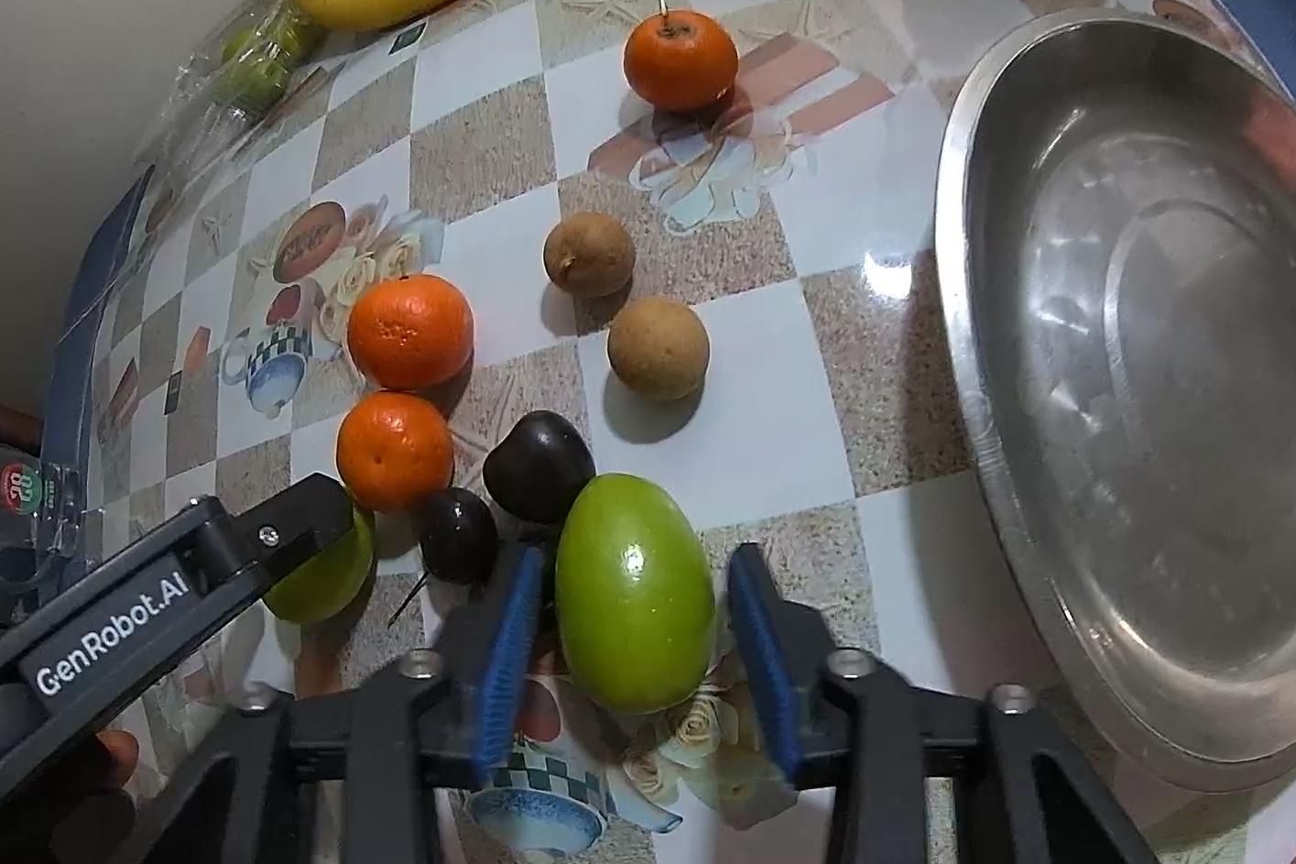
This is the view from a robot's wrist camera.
Prompt: Edge to edge, how wide is the green mango at (632,580)?
Response: 1.3 inches

Prompt: Report the depth value at the green mango at (632,580).
Response: 4.3 inches

